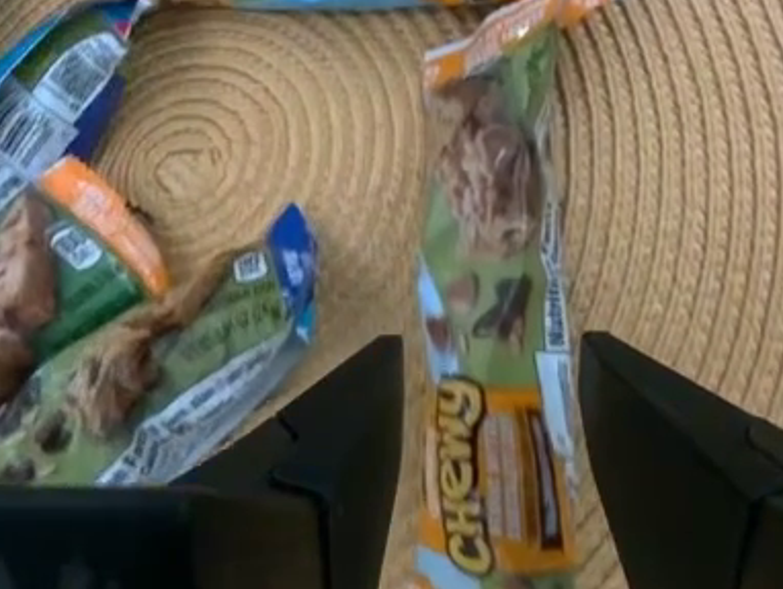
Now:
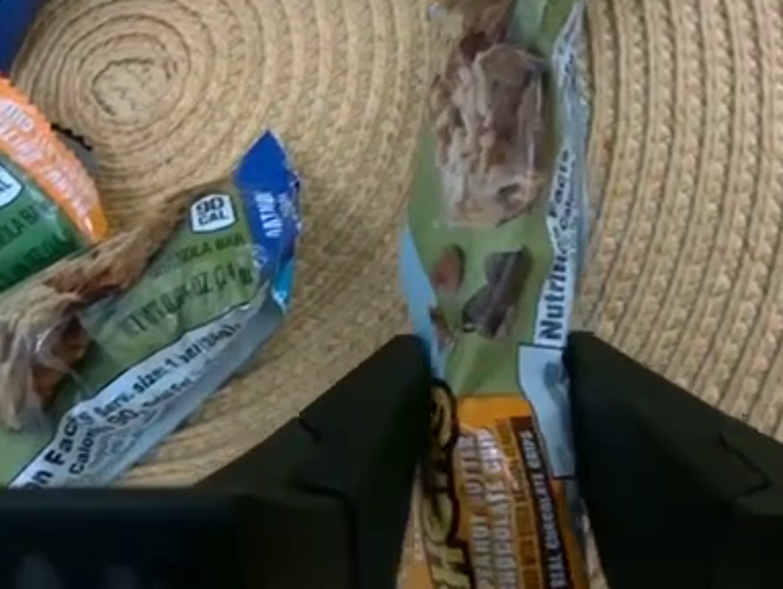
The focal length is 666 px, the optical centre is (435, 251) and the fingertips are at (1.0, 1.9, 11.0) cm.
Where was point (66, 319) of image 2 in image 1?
[141, 350]
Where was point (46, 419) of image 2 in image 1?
[125, 430]
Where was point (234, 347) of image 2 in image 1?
[267, 373]
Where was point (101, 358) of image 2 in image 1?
[167, 380]
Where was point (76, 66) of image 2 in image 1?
[142, 157]
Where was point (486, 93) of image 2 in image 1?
[487, 160]
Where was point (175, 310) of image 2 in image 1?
[223, 341]
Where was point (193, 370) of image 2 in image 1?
[236, 389]
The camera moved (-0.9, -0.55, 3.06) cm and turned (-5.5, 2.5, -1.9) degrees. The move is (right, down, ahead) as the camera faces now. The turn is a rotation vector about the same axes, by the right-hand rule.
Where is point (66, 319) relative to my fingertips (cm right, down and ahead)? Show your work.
Match in image 1: (141, 350)
Lens distortion: small
With the camera's turn undone = (141, 350) rotated by (5.5, -2.5, 1.9) degrees = (106, 276)
Parallax in y = 276 - 319 = -43 px
Pixels from centre = 276 - 251 = 25 px
Depth = (focal length × move down - pixels from centre × move ahead) / parallax = (666 × (-0.55) - 25 × 3.06) / (-43) = (-366.3 - 76.5) / (-43) = -442.8 / (-43) = 10.3 cm
Right of the camera = (x - centre x) × depth / focal length = (66 - 435) × 10.3 / 666 = -5.7 cm
Down from the camera = (y - centre y) × depth / focal length = (319 - 251) × 10.3 / 666 = 1.1 cm
From the fingertips = (right, down, depth) - fingertips = (-5.7, 1.1, 10.3) - (1.0, 1.9, 11.0) = (-6.7, -0.8, -0.7) cm
Between the fingers? no
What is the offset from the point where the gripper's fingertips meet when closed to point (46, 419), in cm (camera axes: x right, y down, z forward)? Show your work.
Match in image 1: (125, 430)
Lens distortion: small
With the camera's turn undone = (125, 430) rotated by (5.5, -2.5, 1.9) degrees = (91, 355)
Parallax in y = 355 - 419 = -64 px
Pixels from centre = 355 - 251 = 104 px
Depth = (focal length × move down - pixels from centre × move ahead) / parallax = (666 × (-0.55) - 104 × 3.06) / (-64) = (-366.3 - 318.24) / (-64) = -684.54 / (-64) = 10.7 cm
Right of the camera = (x - centre x) × depth / focal length = (46 - 435) × 10.7 / 666 = -6.2 cm
Down from the camera = (y - centre y) × depth / focal length = (419 - 251) × 10.7 / 666 = 2.7 cm
From the fingertips = (right, down, depth) - fingertips = (-6.2, 2.7, 10.7) - (1.0, 1.9, 11.0) = (-7.2, 0.8, -0.3) cm
Between the fingers? no
